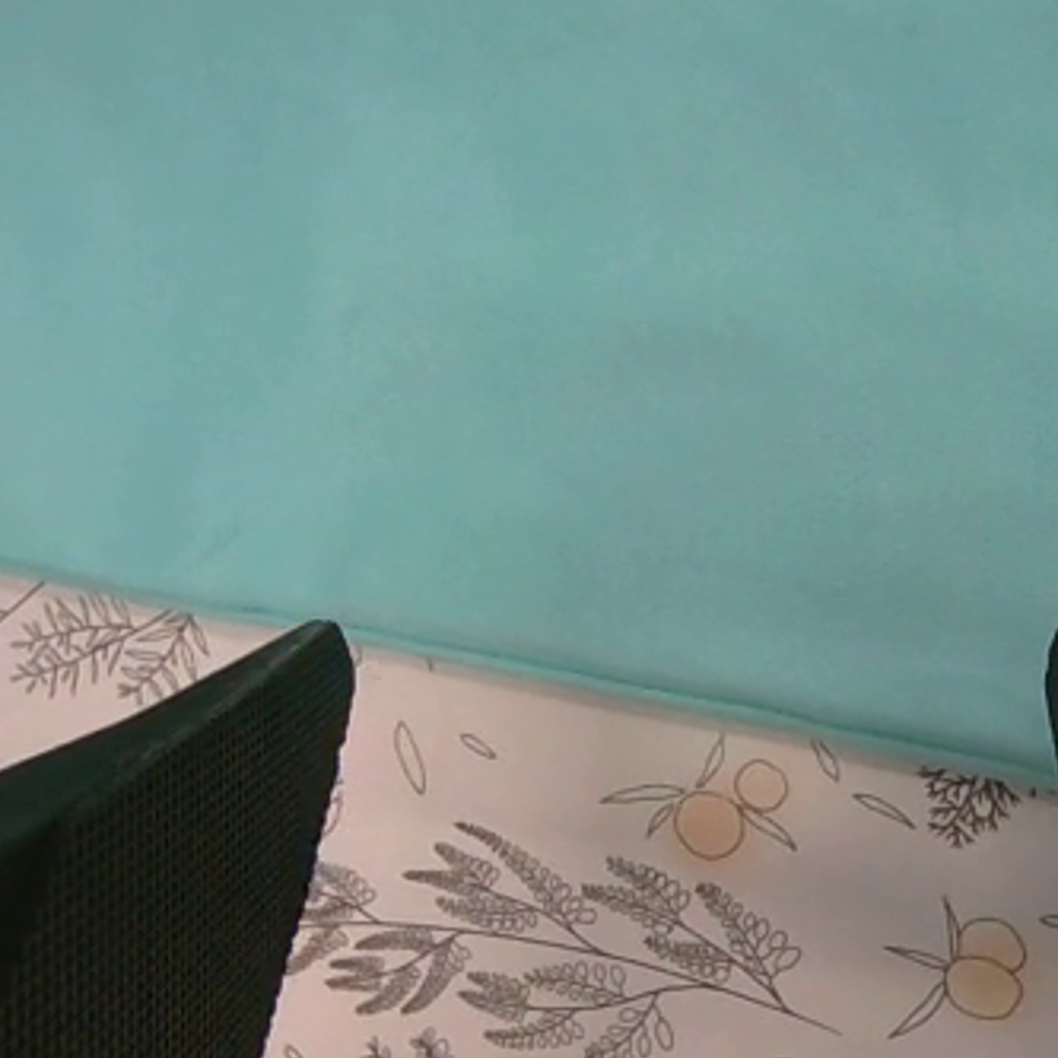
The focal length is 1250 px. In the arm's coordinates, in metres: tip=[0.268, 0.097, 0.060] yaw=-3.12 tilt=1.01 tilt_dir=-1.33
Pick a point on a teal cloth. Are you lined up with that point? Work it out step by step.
Teal cloth: pixel (643, 192)
Spot straight below the gripper: (804, 642)
Offset right in the image ≈ -0.026 m
Offset up in the image ≈ 0.075 m
Image right, in the arm's axes = (cos(yaw), sin(yaw)) = (cos(-3.12), sin(-3.12)) = (-1.000, -0.022)
Image up, in the arm's axes = (-sin(yaw), cos(yaw)) = (0.022, -1.000)
Move = offset right · image right + offset up · image up = -0.026 · (-1.000, -0.022) + 0.075 · (0.022, -1.000) = (0.028, -0.074) m
Target = tip + move = (0.268, 0.097) + (0.028, -0.074) = (0.296, 0.023) m
Length of the move = √(0.028² + (-0.074)²) = 0.079 m
Lined up (within 0.02 m)? 0.079 ≥ 0.02, so no
